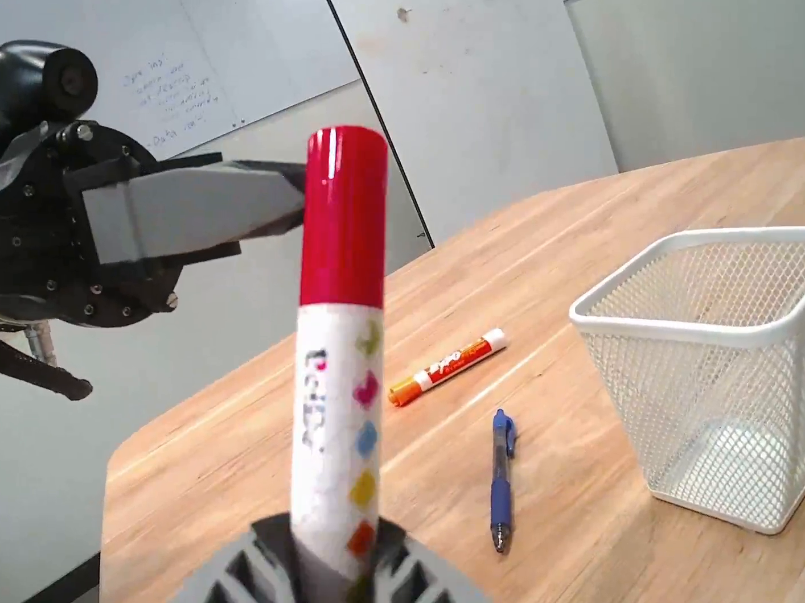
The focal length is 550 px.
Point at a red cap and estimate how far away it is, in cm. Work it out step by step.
Pixel: (345, 158)
Endpoints: (341, 302), (349, 125)
Apparent size = √((349 − 341)² + (302 − 125)²) = 177 px
Actual size ≈ 3.4 cm
Distance = focal length × actual size / apparent size = 550 × 3.4 / 177 = 10.6 cm
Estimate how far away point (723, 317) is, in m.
0.263
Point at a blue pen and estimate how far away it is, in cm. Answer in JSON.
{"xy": [502, 428], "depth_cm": 37.4}
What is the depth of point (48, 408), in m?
1.862
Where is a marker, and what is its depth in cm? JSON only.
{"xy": [492, 342], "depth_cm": 49.5}
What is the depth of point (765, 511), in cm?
21.1
